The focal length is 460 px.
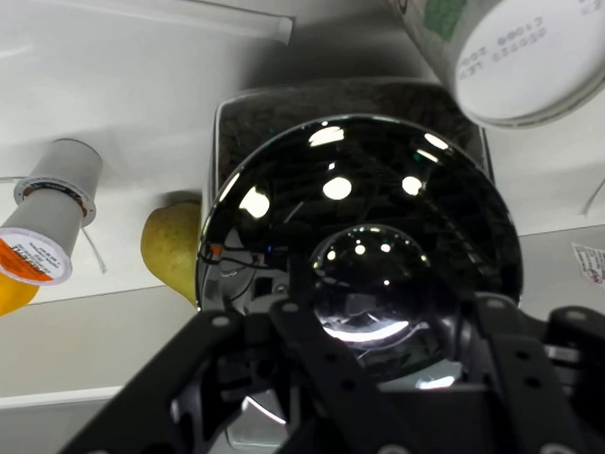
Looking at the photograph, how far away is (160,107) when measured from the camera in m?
0.30

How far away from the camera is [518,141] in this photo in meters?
0.33

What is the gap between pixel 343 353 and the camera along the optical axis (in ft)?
0.32

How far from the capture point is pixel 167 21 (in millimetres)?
260

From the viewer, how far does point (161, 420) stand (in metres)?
0.08

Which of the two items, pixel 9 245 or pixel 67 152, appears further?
pixel 67 152

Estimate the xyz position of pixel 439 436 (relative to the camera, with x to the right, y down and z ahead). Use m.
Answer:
(0.025, 0.038, 0.084)

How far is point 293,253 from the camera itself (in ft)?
0.57

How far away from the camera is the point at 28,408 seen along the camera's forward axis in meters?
0.40

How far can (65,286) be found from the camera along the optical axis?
0.45 m

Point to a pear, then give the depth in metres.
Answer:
(170, 242), 0.328 metres

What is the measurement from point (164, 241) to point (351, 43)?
0.18 metres

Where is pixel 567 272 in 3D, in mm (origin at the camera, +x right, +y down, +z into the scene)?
(215, 37, 385)

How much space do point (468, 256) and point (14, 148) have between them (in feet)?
1.02

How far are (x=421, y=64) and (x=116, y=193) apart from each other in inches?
9.52

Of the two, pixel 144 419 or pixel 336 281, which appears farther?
pixel 336 281

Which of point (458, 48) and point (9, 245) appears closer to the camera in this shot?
point (458, 48)

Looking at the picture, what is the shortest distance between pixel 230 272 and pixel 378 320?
0.06 m
